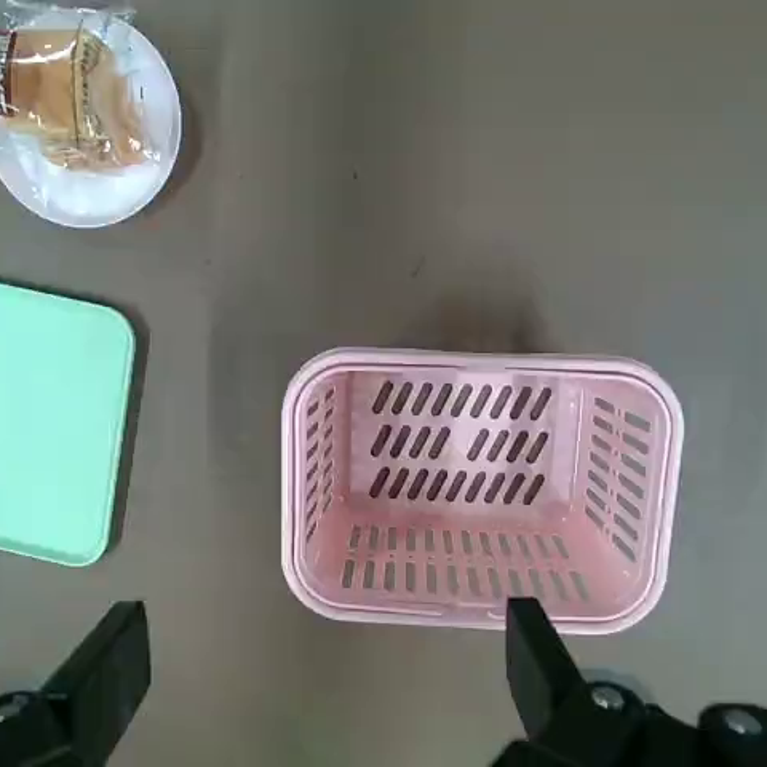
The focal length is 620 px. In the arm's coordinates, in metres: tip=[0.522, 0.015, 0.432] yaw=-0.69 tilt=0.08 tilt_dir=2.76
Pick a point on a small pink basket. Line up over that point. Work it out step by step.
Small pink basket: at (457, 483)
Where the gripper would land: (392, 380)
Offset right in the image: about 0.061 m
Offset up in the image: about -0.099 m
Image right, in the arm's axes = (cos(yaw), sin(yaw)) = (cos(-0.69), sin(-0.69)) = (0.771, -0.637)
Image up, in the arm's axes = (-sin(yaw), cos(yaw)) = (0.637, 0.771)
Move = offset right * image right + offset up * image up = 0.061 * (0.771, -0.637) + (-0.099) * (0.637, 0.771) = (-0.016, -0.115) m
Target = tip + move = (0.522, 0.015) + (-0.016, -0.115) = (0.506, -0.100) m
Length of the move = sqrt((-0.016)^2 + (-0.115)^2) = 0.116 m
Lined up before the move (within 0.02 m)? 0.116 >= 0.02, so no
